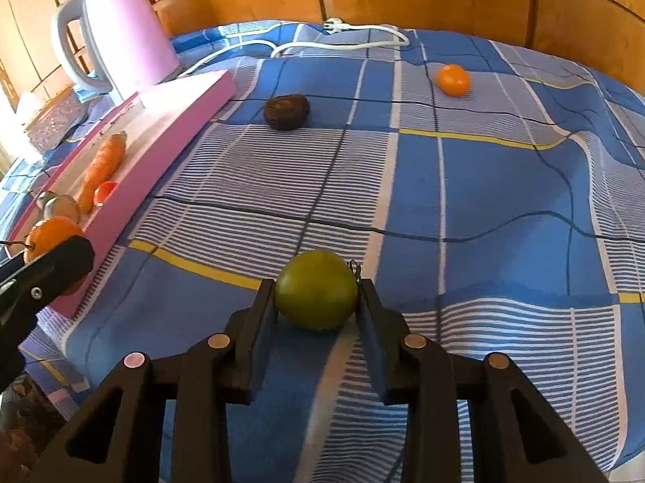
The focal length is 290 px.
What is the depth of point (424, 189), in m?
0.175
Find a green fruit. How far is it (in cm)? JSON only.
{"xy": [315, 287], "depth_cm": 10.3}
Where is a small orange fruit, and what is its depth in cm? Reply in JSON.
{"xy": [452, 79], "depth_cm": 23.9}
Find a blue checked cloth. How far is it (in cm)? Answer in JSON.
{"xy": [537, 241], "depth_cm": 11.4}
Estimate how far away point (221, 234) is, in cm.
17.4
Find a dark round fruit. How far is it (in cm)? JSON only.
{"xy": [287, 113], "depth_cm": 23.4}
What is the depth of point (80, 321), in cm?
13.5
